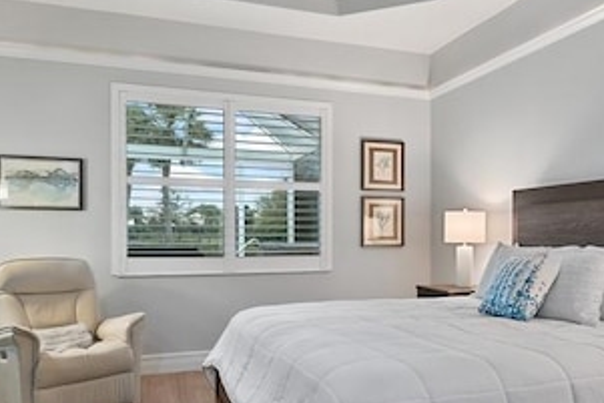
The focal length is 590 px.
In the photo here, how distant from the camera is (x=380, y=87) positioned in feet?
18.2

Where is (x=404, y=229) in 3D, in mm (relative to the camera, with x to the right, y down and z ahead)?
(1006, 279, 5557)

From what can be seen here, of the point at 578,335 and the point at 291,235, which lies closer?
the point at 578,335

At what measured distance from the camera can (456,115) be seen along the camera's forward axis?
5239 millimetres

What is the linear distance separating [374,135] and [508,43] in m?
1.55

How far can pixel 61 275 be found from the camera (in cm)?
433

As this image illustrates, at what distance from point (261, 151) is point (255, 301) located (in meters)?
1.31

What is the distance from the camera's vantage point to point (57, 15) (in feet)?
15.8

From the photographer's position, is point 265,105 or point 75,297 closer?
point 75,297

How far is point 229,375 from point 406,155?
11.3ft

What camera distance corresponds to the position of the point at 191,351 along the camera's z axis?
16.3 ft

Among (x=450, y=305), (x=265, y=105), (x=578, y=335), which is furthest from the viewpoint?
(x=265, y=105)

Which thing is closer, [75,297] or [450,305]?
[450,305]

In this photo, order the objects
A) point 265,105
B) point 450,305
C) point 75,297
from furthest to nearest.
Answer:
point 265,105 → point 75,297 → point 450,305

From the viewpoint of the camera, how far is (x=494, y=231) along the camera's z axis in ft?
15.2

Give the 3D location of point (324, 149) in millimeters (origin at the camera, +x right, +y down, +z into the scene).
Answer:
(230, -458, 5378)

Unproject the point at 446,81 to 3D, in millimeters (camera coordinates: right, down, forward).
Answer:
(1353, -1098, 5361)

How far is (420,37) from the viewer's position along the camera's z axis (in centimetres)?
515

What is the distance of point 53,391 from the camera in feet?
11.4

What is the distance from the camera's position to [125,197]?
194 inches

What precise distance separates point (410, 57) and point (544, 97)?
1793 millimetres

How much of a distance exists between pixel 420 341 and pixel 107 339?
2.53 m

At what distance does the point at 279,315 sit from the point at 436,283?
114 inches
